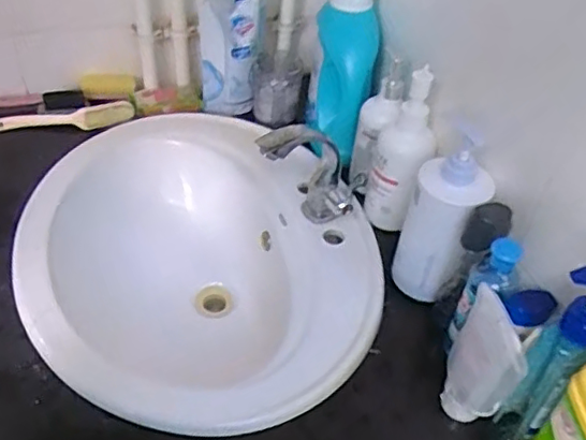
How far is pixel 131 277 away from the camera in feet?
2.923

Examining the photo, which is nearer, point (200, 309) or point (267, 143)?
point (267, 143)

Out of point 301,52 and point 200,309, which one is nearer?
point 200,309

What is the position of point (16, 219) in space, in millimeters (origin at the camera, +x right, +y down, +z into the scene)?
(-358, -1, 797)

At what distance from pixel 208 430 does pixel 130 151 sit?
18.98 inches

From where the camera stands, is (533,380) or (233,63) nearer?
(533,380)

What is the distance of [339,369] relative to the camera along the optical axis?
685 mm

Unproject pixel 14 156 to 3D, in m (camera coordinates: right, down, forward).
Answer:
(-0.421, -0.097, 0.929)

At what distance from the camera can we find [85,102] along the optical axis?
0.991m

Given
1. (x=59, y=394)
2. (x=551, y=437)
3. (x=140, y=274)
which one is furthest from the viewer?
(x=140, y=274)

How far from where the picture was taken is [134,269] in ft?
2.935

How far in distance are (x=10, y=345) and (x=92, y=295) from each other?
0.620 feet

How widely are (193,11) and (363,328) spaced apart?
560 millimetres

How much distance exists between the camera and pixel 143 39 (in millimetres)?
996

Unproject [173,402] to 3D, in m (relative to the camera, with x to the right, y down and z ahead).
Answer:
(-0.124, 0.190, 0.647)

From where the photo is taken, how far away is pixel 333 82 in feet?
2.958

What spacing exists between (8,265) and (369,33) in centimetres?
56.1

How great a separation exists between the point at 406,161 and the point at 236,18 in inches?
14.12

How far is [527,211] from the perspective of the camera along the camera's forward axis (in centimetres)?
67.5

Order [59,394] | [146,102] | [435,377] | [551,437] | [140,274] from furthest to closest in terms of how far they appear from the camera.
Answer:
[146,102]
[140,274]
[435,377]
[59,394]
[551,437]

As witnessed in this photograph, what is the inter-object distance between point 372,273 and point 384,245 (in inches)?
2.37

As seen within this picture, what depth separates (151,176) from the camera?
3.005 ft

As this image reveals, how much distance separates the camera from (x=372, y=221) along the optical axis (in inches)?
33.57
